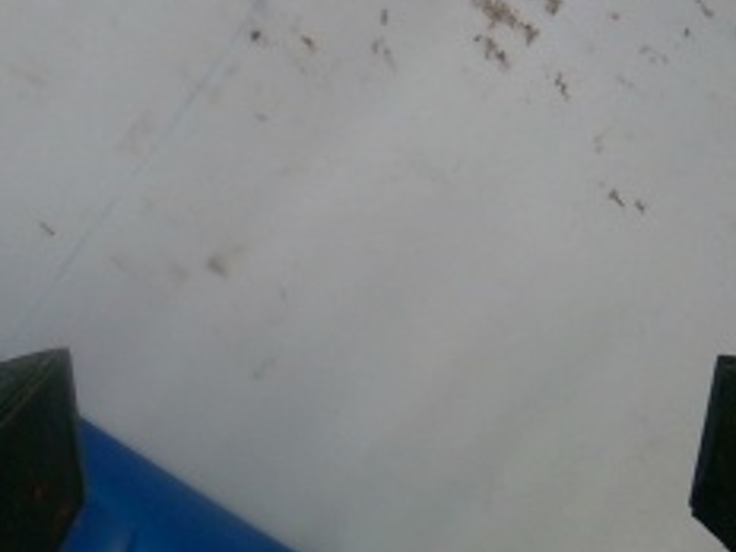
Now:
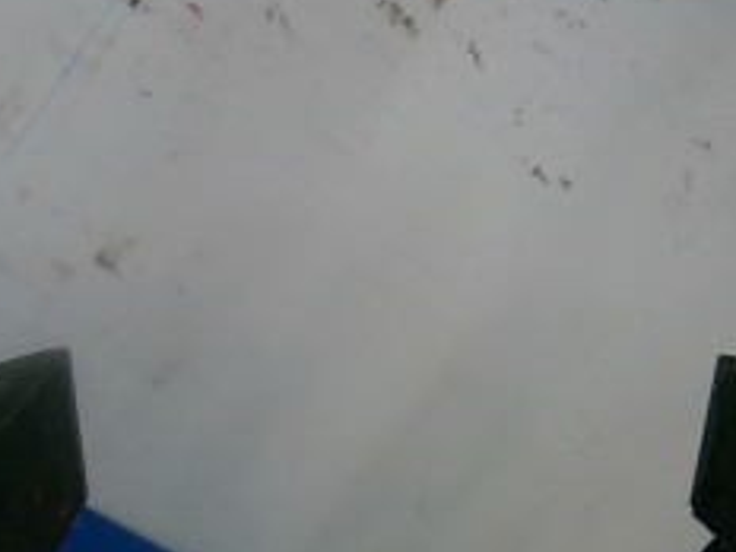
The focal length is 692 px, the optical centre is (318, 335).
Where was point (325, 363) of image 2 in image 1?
[406, 365]
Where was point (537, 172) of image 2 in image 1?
[614, 196]
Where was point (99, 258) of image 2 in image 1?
[212, 263]
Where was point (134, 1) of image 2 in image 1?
[255, 35]
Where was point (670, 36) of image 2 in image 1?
out of view
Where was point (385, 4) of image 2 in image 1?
[481, 39]
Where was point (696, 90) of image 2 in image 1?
out of view
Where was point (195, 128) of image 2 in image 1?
[302, 149]
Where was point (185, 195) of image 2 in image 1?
[290, 209]
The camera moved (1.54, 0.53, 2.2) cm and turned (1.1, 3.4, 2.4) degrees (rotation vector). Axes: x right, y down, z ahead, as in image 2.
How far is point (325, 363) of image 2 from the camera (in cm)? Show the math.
Same point in image 1: (406, 365)
Lens distortion: small
With the camera's turn undone = (406, 365) rotated by (-1.1, -3.4, -2.4) degrees = (366, 375)
Disparity in x = 366 - 325 = 41 px
Pixels from centre = 366 - 318 = 48 px
Depth = (focal length * move right - pixels from centre * move ahead) / disparity = (692 * 1.54 - 48 * 2.2) / 41 = (1065.68 - 105.6) / 41 = 960.08 / 41 = 23.4 cm
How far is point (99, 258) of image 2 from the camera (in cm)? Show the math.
Same point in image 1: (212, 263)
Lens distortion: small
With the camera's turn undone = (212, 263) rotated by (-1.1, -3.4, -2.4) degrees = (167, 281)
Disparity in x = 167 - 99 = 68 px
Pixels from centre = 167 - 318 = -151 px
Depth = (focal length * move right - pixels from centre * move ahead) / disparity = (692 * 1.54 - (-151) * 2.2) / 68 = (1065.68 - (-332.2)) / 68 = 1397.88 / 68 = 20.6 cm
